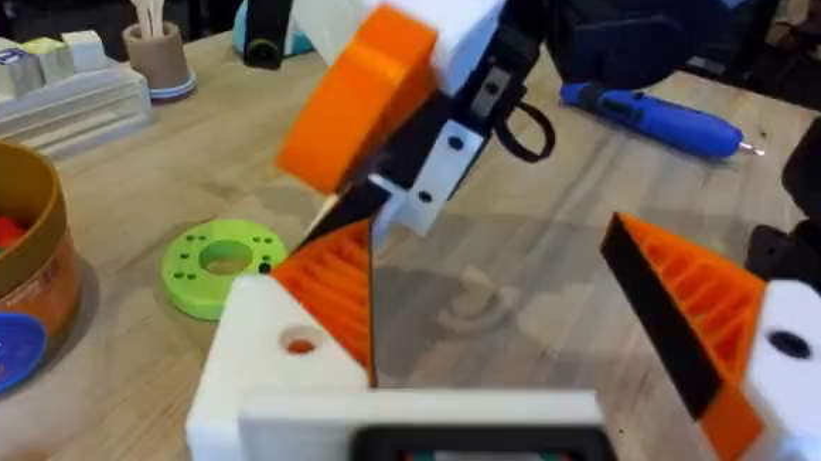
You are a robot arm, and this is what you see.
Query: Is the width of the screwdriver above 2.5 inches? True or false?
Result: false
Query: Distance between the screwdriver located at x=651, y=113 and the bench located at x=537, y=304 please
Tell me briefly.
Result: Roughly 13.6 inches in a straight line.
